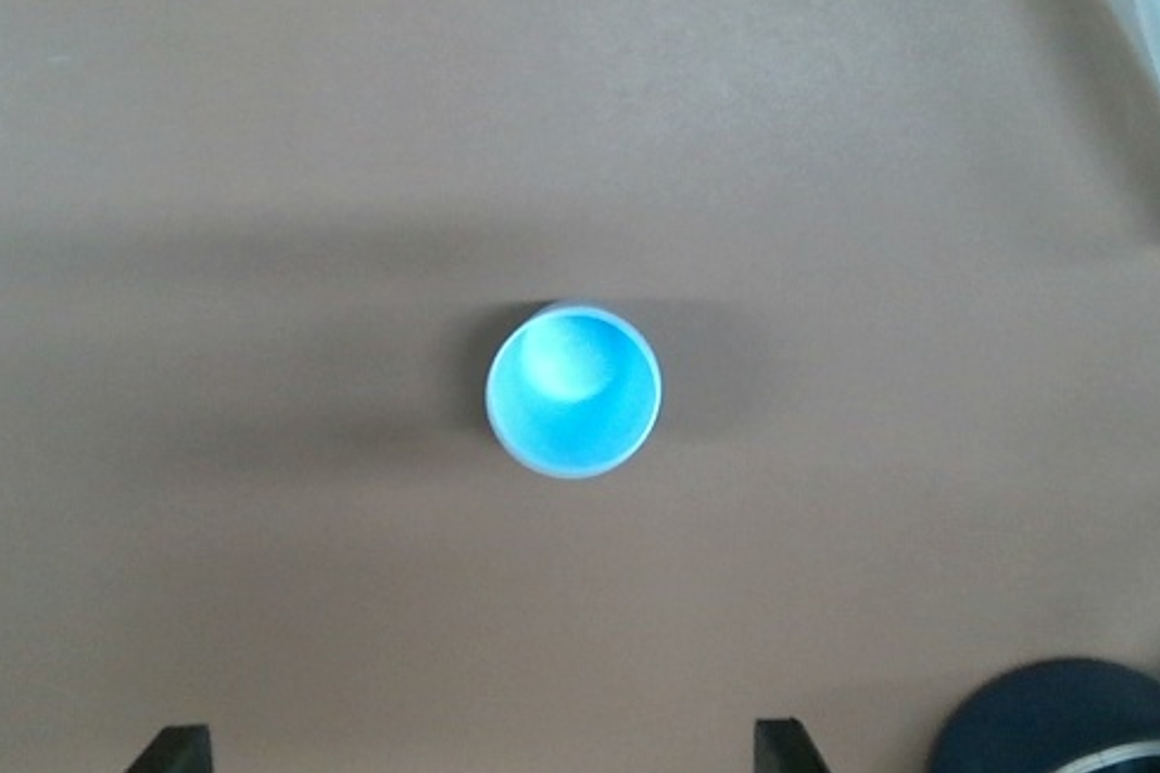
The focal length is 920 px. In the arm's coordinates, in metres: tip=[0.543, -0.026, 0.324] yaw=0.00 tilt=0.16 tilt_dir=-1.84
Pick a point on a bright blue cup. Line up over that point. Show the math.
Bright blue cup: at (576, 384)
Where the gripper would land: (547, 347)
Offset right in the image ≈ 0.015 m
Offset up in the image ≈ -0.019 m
Image right, in the arm's axes = (cos(yaw), sin(yaw)) = (cos(0.00), sin(0.00)) = (1.000, 0.000)
Image up, in the arm's axes = (-sin(yaw), cos(yaw)) = (0.000, 1.000)
Move = offset right * image right + offset up * image up = 0.015 * (1.000, 0.000) + (-0.019) * (0.000, 1.000) = (0.015, -0.019) m
New position = tip + move = (0.543, -0.026) + (0.015, -0.019) = (0.558, -0.045) m
Distance to move = sqrt(0.015^2 + (-0.019)^2) = 0.024 m
Already lined up (within 0.02 m)? 0.024 >= 0.02, so no
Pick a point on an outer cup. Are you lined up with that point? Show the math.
Outer cup: at (1068, 769)
Where the gripper would land: (547, 347)
Offset right in the image ≈ 0.264 m
Offset up in the image ≈ -0.204 m
Image right, in the arm's axes = (cos(yaw), sin(yaw)) = (cos(0.00), sin(0.00)) = (1.000, 0.000)
Image up, in the arm's axes = (-sin(yaw), cos(yaw)) = (0.000, 1.000)
Move = offset right * image right + offset up * image up = 0.264 * (1.000, 0.000) + (-0.204) * (0.000, 1.000) = (0.264, -0.204) m
New position = tip + move = (0.543, -0.026) + (0.264, -0.204) = (0.807, -0.230) m
Distance to move = sqrt(0.264^2 + (-0.204)^2) = 0.334 m
Lined up (within 0.02 m)? 0.334 >= 0.02, so no
